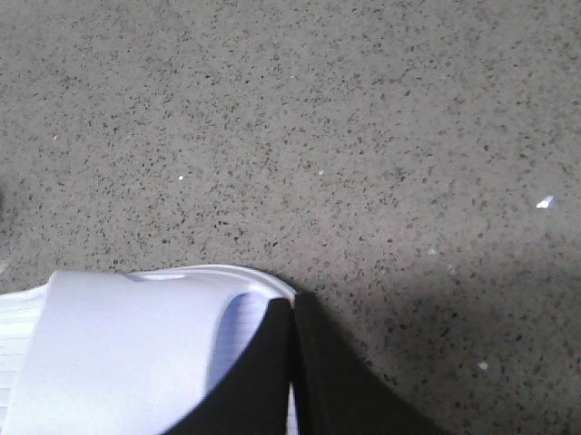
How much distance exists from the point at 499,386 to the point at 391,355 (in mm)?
43

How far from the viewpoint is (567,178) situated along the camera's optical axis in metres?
0.20

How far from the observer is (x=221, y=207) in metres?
0.25

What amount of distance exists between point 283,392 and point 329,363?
0.038 ft

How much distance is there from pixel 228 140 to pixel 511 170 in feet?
0.52

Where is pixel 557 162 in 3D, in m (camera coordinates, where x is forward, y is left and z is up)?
(0.206, -0.121, 0.021)

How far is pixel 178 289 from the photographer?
0.649 feet

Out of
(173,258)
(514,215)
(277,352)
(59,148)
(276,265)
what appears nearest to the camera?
(277,352)

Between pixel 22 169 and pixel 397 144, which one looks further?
pixel 22 169

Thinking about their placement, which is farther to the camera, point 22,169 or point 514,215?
point 22,169

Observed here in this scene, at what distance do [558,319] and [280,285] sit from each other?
4.54 inches

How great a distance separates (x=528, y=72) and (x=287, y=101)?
131mm

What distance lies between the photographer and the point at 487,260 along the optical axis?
197 mm

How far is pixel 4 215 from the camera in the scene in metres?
0.30

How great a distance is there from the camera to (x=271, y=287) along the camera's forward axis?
0.657 feet

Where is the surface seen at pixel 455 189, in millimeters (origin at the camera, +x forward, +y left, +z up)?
(216, -78, 9)

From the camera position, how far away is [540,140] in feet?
0.70

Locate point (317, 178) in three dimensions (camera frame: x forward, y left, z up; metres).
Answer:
(0.242, -0.013, 0.016)

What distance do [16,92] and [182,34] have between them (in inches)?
5.81

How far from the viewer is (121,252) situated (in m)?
0.26

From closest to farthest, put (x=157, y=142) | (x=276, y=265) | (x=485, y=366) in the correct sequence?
(x=485, y=366) < (x=276, y=265) < (x=157, y=142)

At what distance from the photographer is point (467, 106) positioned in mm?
233

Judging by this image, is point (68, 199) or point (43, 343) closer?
point (43, 343)
